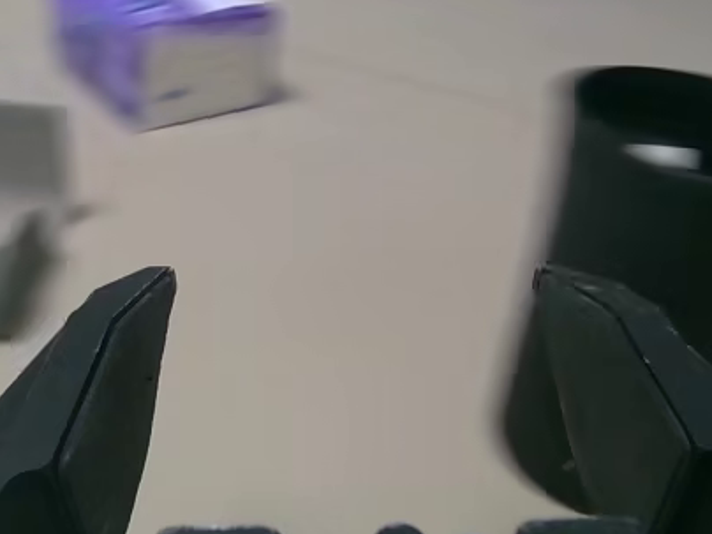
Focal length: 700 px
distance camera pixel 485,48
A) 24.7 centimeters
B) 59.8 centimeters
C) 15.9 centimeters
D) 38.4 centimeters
B) 59.8 centimeters
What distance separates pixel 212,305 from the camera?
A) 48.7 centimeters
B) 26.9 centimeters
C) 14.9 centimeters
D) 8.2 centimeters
B) 26.9 centimeters
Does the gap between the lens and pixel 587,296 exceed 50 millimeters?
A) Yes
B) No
A) Yes
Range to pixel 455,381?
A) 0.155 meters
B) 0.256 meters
B) 0.256 meters
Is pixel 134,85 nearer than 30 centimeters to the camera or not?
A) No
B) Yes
A) No
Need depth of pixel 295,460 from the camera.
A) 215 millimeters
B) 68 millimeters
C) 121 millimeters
A) 215 millimeters
